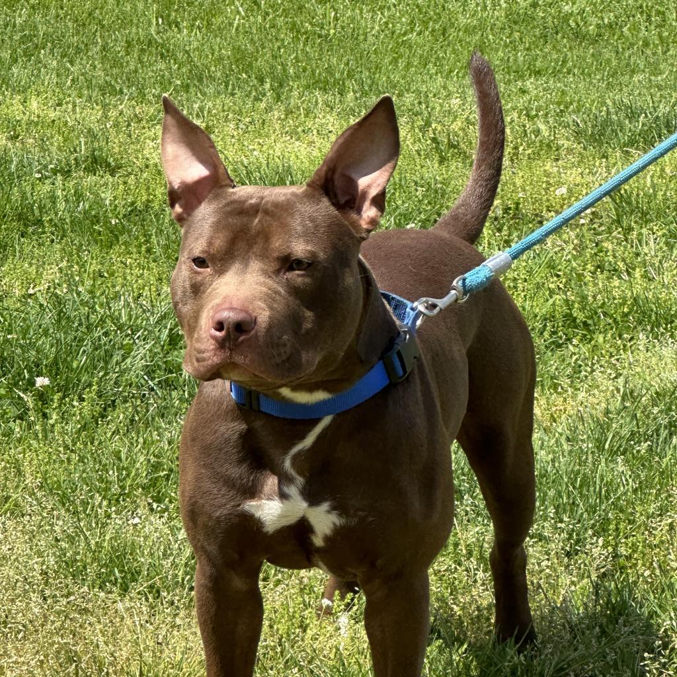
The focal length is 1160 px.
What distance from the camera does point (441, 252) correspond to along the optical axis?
380cm

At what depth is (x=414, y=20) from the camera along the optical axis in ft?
37.1

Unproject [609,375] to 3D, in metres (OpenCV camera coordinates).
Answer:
(1.21, 0.17, 5.18)

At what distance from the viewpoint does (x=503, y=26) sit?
442 inches

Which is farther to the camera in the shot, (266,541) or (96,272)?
(96,272)

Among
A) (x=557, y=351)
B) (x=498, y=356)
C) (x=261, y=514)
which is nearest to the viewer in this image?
(x=261, y=514)

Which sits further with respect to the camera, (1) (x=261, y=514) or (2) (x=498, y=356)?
(2) (x=498, y=356)

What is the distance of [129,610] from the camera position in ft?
12.1

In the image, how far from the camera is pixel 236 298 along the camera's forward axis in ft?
8.39

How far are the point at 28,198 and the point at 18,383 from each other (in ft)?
6.18

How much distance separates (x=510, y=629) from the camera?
3.92 m

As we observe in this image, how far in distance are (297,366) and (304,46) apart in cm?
829

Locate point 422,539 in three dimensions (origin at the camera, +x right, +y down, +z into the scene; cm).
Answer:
(21, 51, 295)

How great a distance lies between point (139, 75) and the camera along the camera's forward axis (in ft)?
31.1

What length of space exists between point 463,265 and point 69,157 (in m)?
4.02

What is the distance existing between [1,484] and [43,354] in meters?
0.74

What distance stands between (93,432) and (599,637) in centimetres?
206

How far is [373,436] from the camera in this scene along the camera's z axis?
9.53ft

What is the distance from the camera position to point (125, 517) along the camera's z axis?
4.09 metres

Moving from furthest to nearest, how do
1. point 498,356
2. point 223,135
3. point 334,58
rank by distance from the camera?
point 334,58 → point 223,135 → point 498,356

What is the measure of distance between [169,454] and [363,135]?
1849 mm

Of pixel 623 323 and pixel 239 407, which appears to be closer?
pixel 239 407

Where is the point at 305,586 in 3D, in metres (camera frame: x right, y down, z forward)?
(-0.11, 0.85, 3.98)
